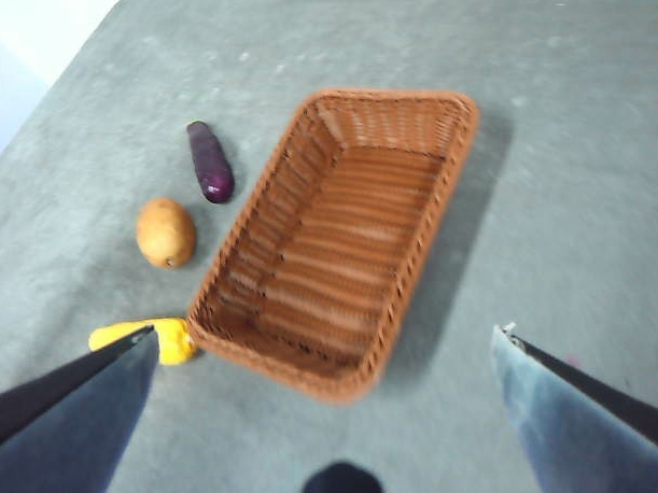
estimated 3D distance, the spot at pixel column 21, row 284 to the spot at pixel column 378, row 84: 20 inches
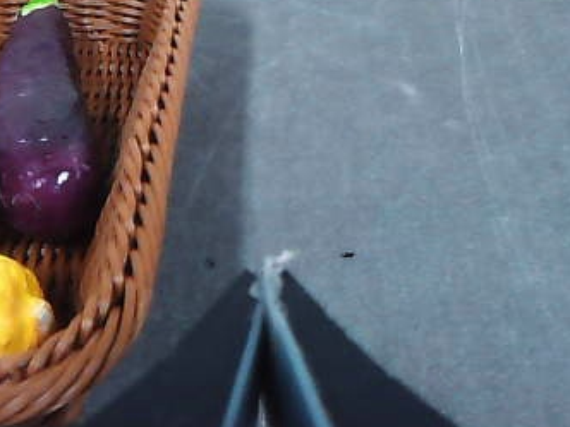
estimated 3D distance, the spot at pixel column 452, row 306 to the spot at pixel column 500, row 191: 3 inches
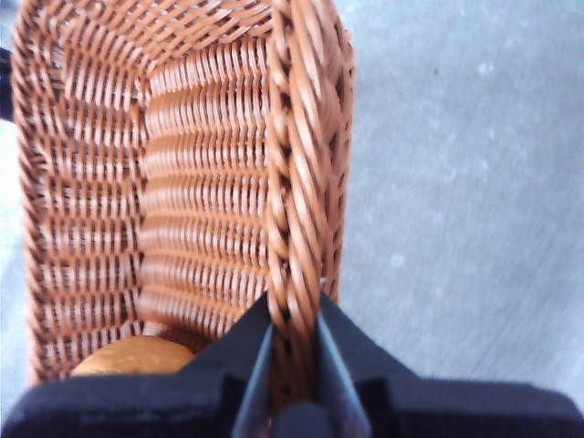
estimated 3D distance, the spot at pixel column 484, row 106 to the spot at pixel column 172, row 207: 10 inches
